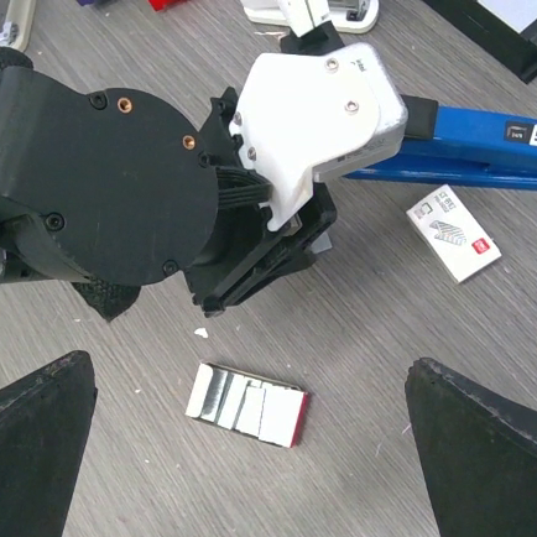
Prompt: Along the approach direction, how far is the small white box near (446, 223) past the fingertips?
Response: About 167 mm, forward only.

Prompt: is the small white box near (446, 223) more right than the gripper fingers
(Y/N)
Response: Y

